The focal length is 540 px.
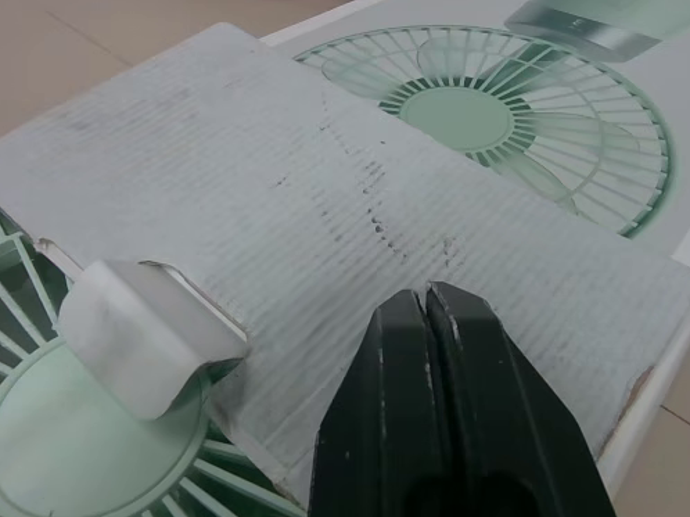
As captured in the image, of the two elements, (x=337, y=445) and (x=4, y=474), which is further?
(x=4, y=474)

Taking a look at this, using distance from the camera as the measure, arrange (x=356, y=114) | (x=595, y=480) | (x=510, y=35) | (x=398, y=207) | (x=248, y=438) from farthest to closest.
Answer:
(x=510, y=35)
(x=356, y=114)
(x=398, y=207)
(x=248, y=438)
(x=595, y=480)

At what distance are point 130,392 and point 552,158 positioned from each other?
0.10 metres

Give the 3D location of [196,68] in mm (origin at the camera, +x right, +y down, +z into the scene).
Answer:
(-42, -53, 154)

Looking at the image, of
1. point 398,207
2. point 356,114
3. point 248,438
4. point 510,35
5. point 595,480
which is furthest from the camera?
point 510,35

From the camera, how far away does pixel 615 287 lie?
0.10 meters

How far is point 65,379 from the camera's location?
0.10m

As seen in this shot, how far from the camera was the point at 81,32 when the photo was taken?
1.183ft

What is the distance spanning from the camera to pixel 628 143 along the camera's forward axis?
0.432ft

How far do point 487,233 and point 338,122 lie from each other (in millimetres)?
52

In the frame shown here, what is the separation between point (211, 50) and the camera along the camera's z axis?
0.524 feet

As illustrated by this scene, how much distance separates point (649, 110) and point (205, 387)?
0.13 metres

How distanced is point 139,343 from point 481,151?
89 millimetres

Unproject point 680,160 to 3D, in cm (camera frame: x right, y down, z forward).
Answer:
(8.1, -2.4, 12.6)

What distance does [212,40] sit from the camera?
0.16 meters

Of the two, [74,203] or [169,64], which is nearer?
[74,203]

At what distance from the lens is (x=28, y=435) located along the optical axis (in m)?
0.10

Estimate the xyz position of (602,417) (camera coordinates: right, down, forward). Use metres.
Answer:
(0.041, 0.025, 0.084)

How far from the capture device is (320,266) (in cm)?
11.0

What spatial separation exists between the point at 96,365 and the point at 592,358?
3.32 inches

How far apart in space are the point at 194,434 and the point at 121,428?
0.01m

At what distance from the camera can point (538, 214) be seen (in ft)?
0.38

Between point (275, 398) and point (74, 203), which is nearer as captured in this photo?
point (275, 398)
